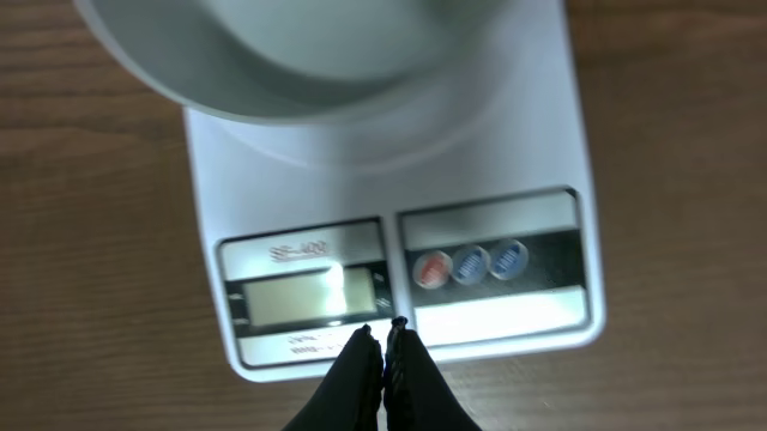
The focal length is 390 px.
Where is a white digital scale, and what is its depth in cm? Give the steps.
Position in the image: (411, 213)
Opposite edges: (199, 226), (589, 167)
Span in pixels = sqrt((589 - 199)^2 + (226 - 167)^2) = 394 px
Actual span: about 15.2 cm
Depth = focal length * actual span / span in pixels = 390 * 15.2 / 394 = 15.0 cm
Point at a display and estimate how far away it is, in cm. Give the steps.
Position in the image: (328, 293)
Opposite edges: (249, 302), (371, 286)
Span in pixels = sqrt((371 - 249)^2 + (302 - 286)^2) = 123 px
Actual span: about 5.0 cm
Depth = focal length * actual span / span in pixels = 390 * 5.0 / 123 = 15.9 cm
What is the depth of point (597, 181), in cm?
16.3
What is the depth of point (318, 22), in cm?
13.2
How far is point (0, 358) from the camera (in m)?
0.187
